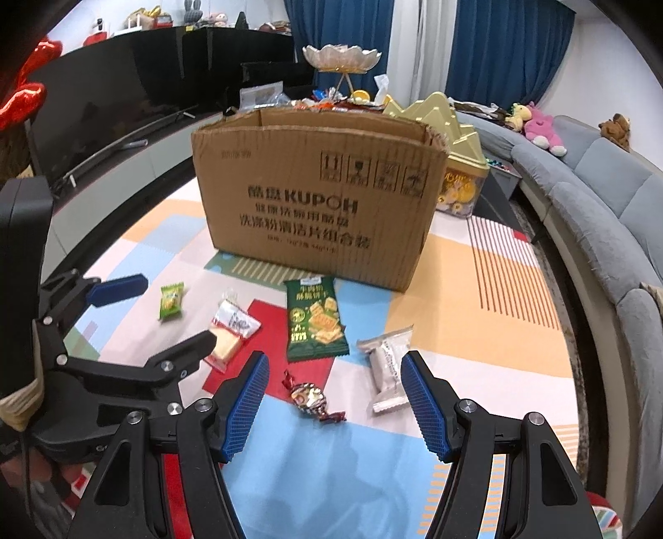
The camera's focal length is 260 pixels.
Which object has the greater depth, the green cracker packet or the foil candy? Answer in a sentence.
Comparing the green cracker packet with the foil candy, the object at greater depth is the green cracker packet.
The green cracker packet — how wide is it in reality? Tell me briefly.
The green cracker packet is approximately 1.9 in in width.
